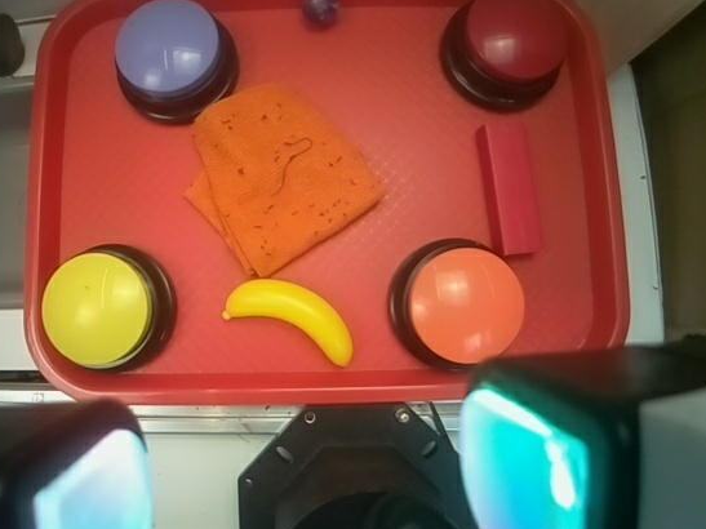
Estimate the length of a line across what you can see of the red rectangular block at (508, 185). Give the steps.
Physical span ≈ 9.4 cm
Edges: (498, 123), (520, 254)
Span in pixels = sqrt((520 - 498)^2 + (254 - 123)^2) = 133 px
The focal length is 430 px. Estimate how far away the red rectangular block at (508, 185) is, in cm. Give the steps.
Depth = focal length * physical span / span in pixels = 430 * 9.4 / 133 = 30.4 cm
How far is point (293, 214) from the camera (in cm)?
29.0
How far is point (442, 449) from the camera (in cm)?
28.4
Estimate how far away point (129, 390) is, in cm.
27.3
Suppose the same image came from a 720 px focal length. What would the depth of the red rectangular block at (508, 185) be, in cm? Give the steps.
Depth = focal length * physical span / span in pixels = 720 * 9.4 / 133 = 50.9 cm
